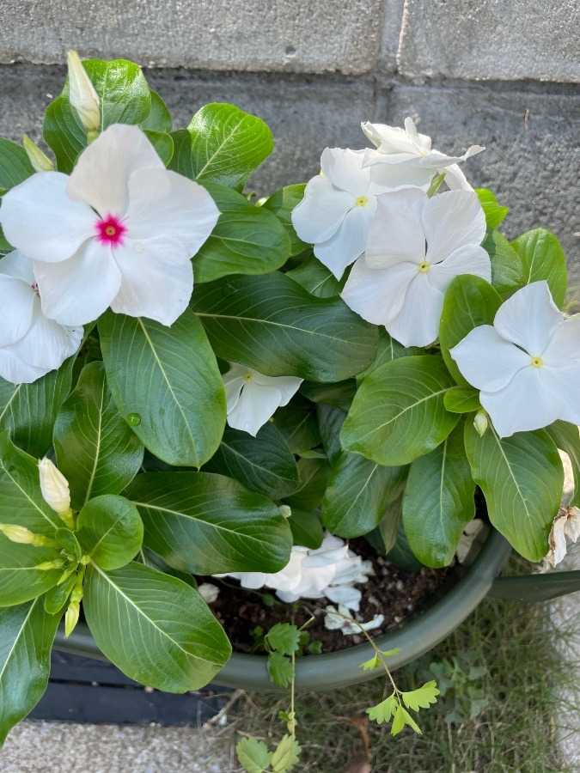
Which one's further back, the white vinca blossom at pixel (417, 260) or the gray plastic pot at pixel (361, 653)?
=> The gray plastic pot
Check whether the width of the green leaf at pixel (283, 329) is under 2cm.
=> No
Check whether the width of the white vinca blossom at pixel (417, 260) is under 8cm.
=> Yes
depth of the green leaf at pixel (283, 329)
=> 31.6cm
